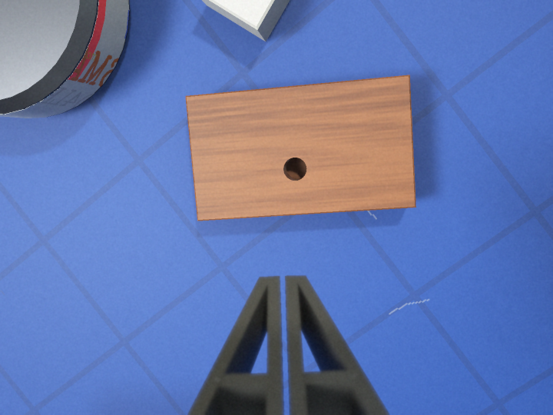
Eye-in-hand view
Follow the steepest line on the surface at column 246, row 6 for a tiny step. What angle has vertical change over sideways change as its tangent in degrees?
about 0 degrees

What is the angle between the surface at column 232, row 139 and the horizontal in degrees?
about 0 degrees

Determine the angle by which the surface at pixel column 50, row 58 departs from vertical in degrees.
about 90 degrees

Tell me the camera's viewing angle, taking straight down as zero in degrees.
about 10 degrees

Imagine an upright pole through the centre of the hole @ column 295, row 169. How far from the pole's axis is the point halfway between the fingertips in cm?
about 1.9 centimetres

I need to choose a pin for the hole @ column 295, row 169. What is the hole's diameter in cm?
about 0.8 centimetres

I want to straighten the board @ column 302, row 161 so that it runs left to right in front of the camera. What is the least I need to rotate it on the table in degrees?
about 5 degrees

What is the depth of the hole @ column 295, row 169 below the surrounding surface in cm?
about 1.1 centimetres

